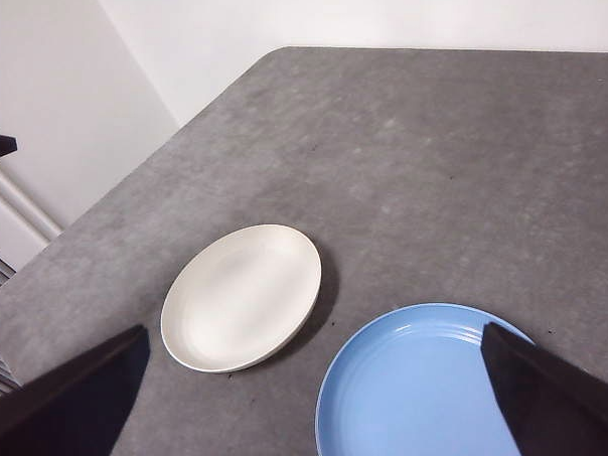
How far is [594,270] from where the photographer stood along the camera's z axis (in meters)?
0.421

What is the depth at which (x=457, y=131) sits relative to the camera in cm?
62.1

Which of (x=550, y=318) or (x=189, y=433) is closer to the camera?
(x=550, y=318)

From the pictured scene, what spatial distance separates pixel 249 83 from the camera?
3.118 ft

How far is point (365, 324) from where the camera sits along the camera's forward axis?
0.465 m

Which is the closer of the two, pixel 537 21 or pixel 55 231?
pixel 537 21

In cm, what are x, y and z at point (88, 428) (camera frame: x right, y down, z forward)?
(-4.5, 4.2, 9.7)

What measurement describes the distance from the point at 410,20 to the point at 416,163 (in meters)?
0.329

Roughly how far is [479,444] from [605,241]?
0.772ft

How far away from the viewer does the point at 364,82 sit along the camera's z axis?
0.795 metres

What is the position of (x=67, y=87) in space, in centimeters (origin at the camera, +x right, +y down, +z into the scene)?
(-66.5, -39.8, 130.5)

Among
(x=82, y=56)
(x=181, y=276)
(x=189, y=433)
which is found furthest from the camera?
(x=82, y=56)

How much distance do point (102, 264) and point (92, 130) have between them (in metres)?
0.853

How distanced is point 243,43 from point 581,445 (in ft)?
3.700

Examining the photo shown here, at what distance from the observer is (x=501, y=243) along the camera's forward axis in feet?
1.559

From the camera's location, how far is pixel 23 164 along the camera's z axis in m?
1.296

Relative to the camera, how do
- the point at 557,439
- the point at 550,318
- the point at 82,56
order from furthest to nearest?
the point at 82,56 → the point at 550,318 → the point at 557,439

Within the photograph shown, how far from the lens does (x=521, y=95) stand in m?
0.625

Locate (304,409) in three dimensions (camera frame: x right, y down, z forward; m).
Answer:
(0.001, 0.170, 0.426)

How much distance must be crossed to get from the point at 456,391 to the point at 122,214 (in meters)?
0.596

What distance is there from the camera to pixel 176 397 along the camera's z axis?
0.488 metres

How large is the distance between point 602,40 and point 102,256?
789 mm
